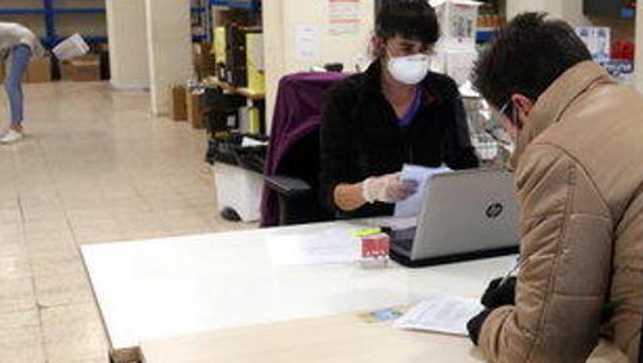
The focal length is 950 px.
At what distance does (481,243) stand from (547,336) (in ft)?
3.14

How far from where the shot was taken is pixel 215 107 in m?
8.48

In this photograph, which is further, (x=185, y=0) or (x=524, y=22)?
(x=185, y=0)

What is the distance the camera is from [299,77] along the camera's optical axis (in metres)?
3.43

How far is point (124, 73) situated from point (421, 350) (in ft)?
41.1

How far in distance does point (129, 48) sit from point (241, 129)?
5.73 meters

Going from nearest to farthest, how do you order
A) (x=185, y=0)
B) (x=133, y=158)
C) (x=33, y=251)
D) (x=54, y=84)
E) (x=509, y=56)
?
(x=509, y=56) < (x=33, y=251) < (x=133, y=158) < (x=185, y=0) < (x=54, y=84)

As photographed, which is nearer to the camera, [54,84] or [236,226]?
[236,226]

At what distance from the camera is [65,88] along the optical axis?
14413mm

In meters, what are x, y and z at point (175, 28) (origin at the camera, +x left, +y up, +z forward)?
(1.64, 1.74, 11.13)

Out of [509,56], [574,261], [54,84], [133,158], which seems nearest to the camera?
[574,261]

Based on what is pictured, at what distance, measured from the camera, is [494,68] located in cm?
168

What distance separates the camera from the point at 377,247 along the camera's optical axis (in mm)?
2387

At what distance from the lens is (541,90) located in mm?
1633

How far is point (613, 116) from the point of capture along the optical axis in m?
1.44

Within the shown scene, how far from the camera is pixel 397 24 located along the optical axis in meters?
2.86

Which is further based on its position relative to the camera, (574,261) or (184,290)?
(184,290)

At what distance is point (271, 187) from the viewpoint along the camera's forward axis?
3.36 metres

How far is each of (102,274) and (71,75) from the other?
534 inches

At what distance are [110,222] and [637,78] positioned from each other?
4277 millimetres

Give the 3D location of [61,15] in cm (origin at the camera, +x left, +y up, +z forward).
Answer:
(418, 269, 1607)

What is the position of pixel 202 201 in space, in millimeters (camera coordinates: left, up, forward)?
(826, -144, 6817)

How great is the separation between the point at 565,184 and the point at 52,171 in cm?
719
